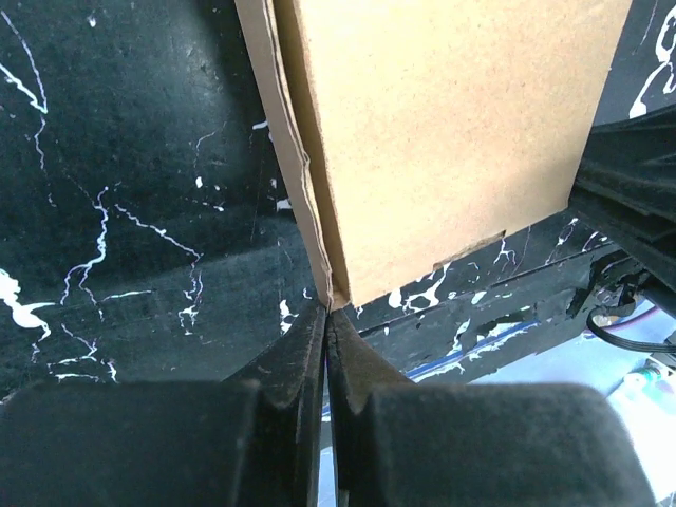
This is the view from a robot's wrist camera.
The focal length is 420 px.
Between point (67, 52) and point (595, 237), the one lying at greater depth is point (595, 237).
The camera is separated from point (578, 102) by 0.121 m.
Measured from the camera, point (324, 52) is 0.079 m away.
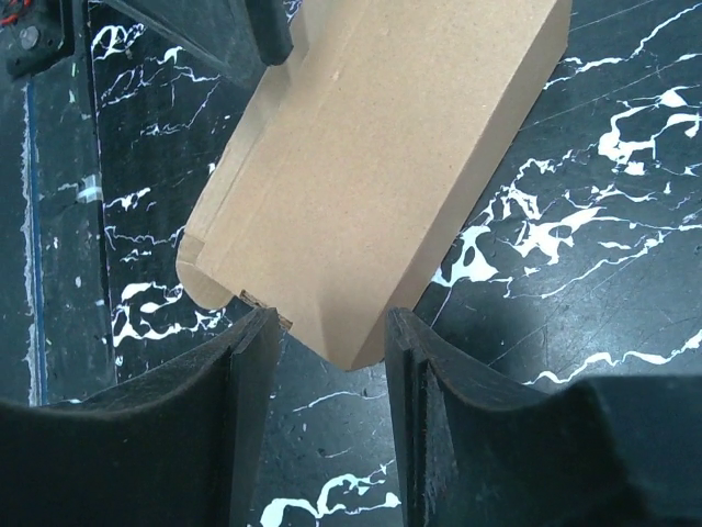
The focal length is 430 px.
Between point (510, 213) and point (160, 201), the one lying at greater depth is point (160, 201).
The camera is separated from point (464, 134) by 0.168 m.
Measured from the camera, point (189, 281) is 0.234 m away.
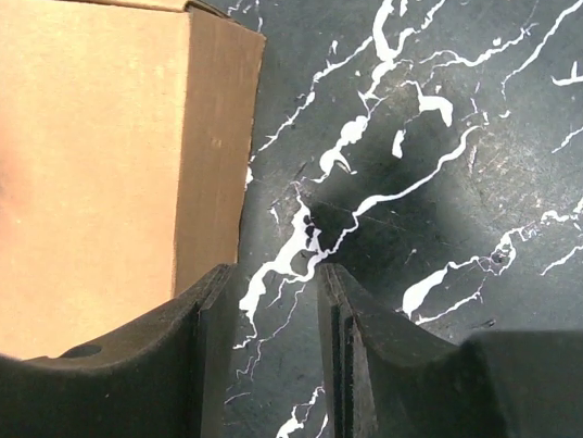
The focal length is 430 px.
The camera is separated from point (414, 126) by 0.172 m.
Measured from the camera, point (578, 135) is 0.156 m away.
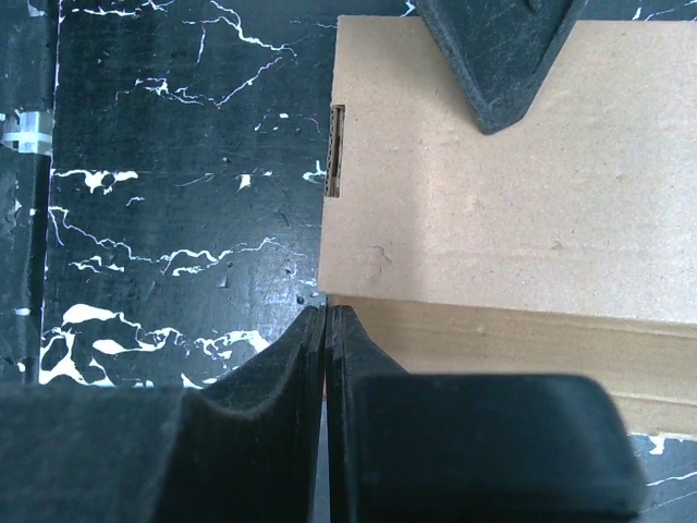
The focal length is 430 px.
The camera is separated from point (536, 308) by 0.129 m.
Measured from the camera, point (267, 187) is 0.193 m away.
